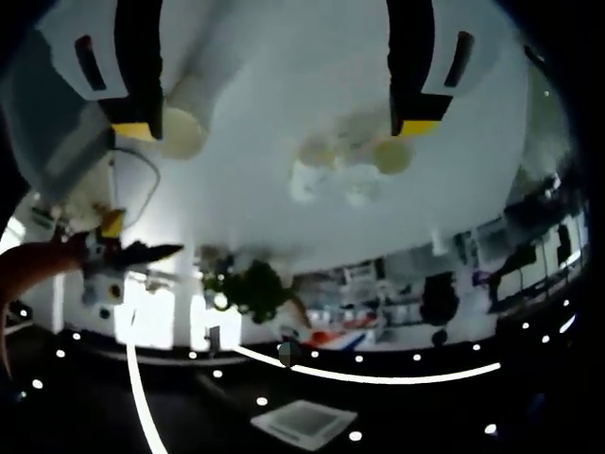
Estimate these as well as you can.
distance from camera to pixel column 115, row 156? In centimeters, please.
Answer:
Around 28.0cm
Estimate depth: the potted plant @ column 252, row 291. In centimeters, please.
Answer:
Around 73.5cm
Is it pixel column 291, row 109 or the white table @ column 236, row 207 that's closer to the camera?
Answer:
Pixel column 291, row 109
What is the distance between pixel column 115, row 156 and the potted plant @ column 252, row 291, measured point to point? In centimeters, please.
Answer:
Around 63.7cm
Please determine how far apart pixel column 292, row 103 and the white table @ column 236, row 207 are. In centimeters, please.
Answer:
Around 32.0cm
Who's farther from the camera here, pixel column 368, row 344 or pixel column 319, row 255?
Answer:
Pixel column 368, row 344
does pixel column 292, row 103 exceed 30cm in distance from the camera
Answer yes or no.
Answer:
No
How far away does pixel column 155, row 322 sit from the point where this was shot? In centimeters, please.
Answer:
Around 394.2cm
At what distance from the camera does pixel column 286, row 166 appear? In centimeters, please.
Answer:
Around 35.0cm
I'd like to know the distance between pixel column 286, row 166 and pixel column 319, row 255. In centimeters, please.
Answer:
Around 67.2cm
